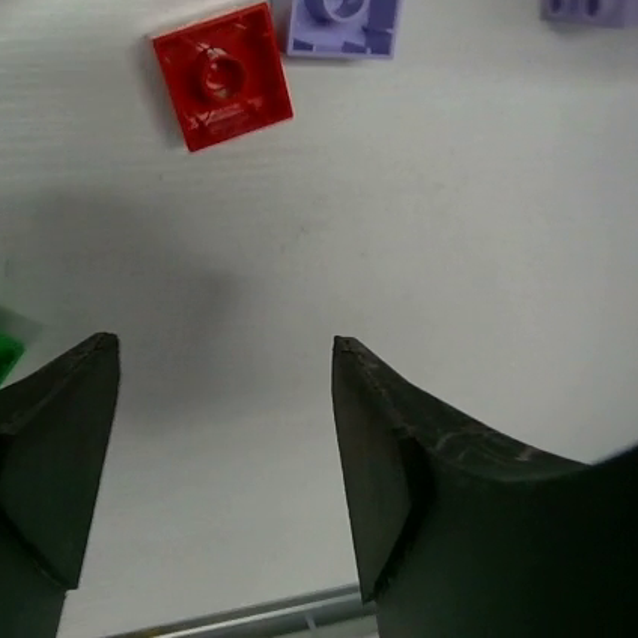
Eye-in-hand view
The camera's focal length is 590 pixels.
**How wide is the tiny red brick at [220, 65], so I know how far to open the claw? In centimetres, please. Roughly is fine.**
3 centimetres

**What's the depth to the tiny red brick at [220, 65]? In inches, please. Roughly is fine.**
6 inches

